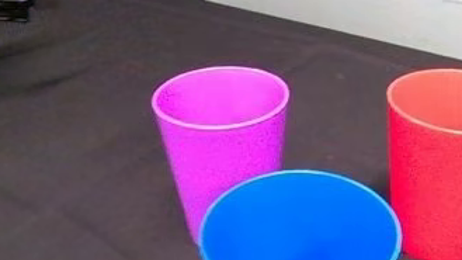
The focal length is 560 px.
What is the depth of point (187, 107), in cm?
28.7
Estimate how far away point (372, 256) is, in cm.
19.5
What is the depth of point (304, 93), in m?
0.441
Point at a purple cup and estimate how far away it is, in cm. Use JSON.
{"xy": [221, 137], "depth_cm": 23.6}
